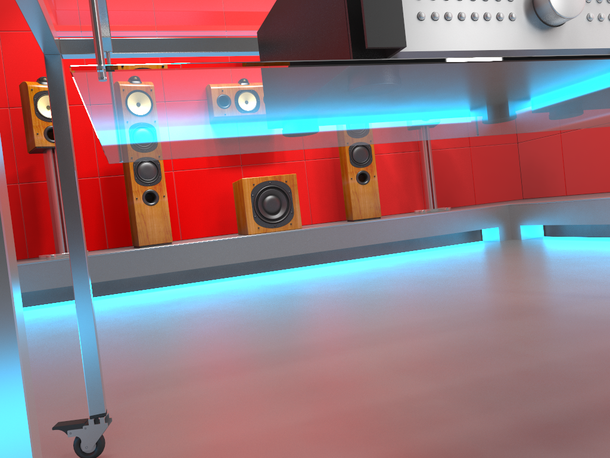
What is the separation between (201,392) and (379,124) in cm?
71

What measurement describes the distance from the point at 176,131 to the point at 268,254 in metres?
2.57

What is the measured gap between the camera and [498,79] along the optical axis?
54 cm

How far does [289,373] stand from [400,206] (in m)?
3.28

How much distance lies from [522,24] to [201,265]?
107 inches

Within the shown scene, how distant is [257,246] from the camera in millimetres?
3174

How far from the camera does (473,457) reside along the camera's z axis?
730mm

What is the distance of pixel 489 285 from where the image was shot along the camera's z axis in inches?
79.5

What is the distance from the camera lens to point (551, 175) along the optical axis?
14.3 ft

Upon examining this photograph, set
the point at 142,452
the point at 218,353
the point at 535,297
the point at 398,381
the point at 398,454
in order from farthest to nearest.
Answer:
the point at 535,297 > the point at 218,353 > the point at 398,381 > the point at 142,452 > the point at 398,454

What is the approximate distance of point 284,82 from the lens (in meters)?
0.46

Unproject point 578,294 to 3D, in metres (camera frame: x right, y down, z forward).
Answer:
(0.87, 0.21, 1.69)

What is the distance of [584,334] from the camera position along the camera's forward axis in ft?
4.09

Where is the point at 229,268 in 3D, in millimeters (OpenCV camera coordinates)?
(-474, 245, 3320)

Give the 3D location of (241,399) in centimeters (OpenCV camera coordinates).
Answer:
(-13, 34, 106)

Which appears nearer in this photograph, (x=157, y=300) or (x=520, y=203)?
(x=157, y=300)

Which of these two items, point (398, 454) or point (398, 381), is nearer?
point (398, 454)

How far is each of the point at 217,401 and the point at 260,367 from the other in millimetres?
214

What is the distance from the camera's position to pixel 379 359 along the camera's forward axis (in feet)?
4.03

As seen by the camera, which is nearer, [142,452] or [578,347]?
[142,452]

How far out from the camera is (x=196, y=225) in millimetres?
3841

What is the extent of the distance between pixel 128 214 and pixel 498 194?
121 inches

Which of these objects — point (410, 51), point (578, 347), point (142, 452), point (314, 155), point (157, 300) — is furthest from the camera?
point (314, 155)
